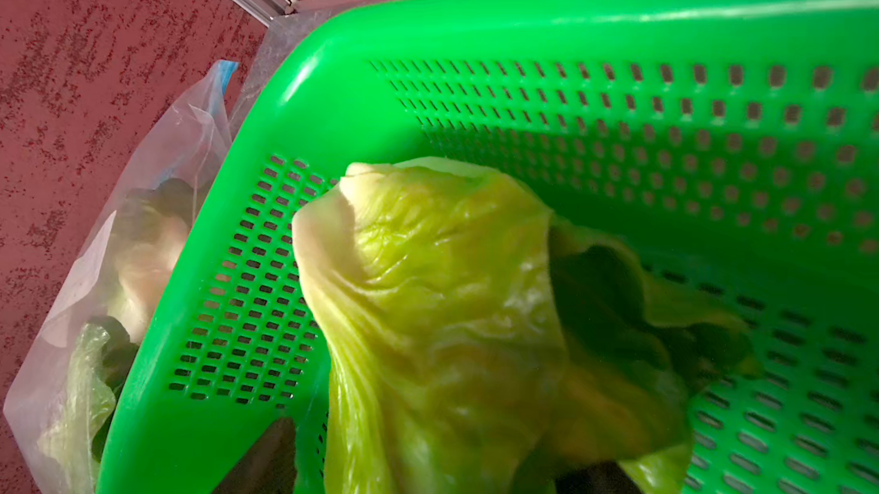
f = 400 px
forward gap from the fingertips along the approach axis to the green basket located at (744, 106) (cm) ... 4
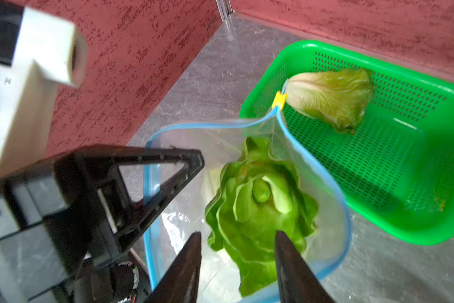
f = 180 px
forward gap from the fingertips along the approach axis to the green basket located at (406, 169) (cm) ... 24
